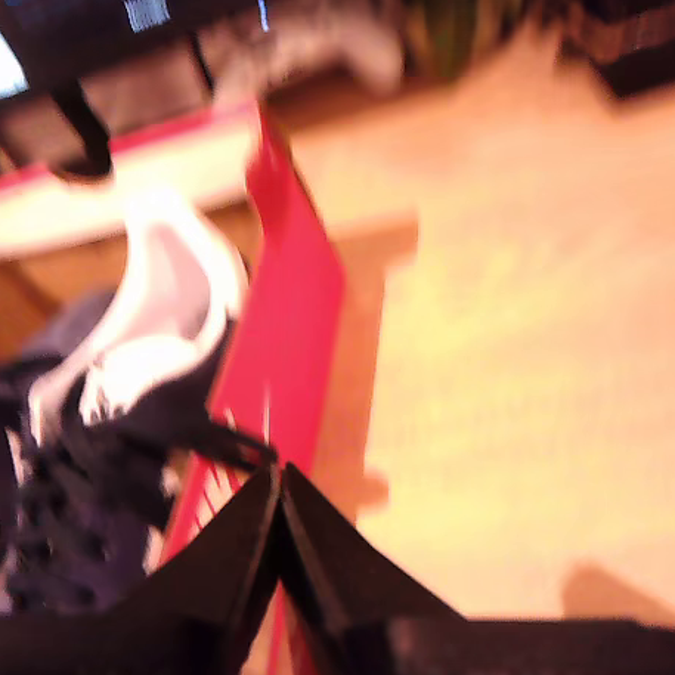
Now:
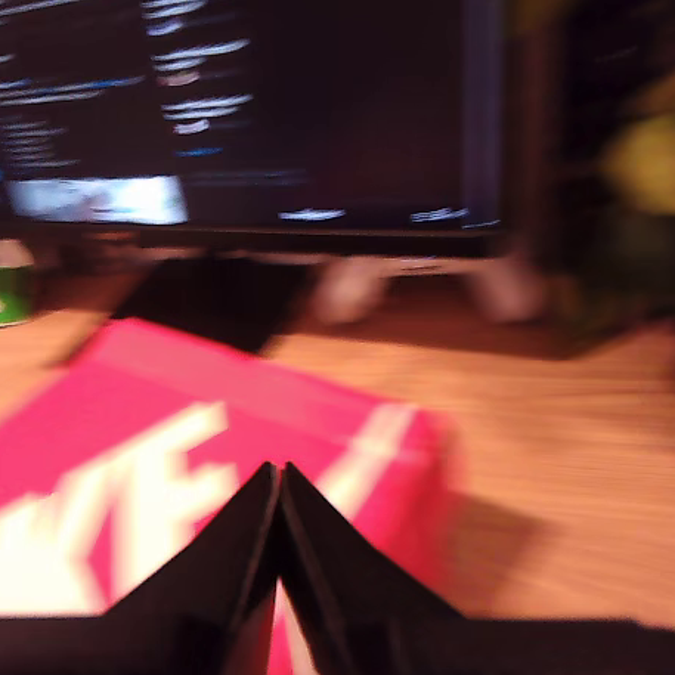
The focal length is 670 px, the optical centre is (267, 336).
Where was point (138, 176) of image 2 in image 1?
out of view
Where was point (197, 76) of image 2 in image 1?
out of view
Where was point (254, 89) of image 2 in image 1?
out of view
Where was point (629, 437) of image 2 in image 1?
[513, 121]
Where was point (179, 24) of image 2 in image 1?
out of view
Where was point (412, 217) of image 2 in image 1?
out of view
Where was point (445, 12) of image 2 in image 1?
out of view
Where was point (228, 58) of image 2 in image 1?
out of view
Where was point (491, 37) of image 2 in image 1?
out of view
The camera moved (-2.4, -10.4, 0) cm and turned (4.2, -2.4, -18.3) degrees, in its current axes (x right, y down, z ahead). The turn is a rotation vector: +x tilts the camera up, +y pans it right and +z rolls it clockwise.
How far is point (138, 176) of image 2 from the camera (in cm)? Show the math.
In image 1: out of view, so can't triangulate
Depth by eye ≈ 47.1 cm
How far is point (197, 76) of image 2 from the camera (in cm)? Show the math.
In image 1: out of view, so can't triangulate
Depth by eye ≈ 40.6 cm
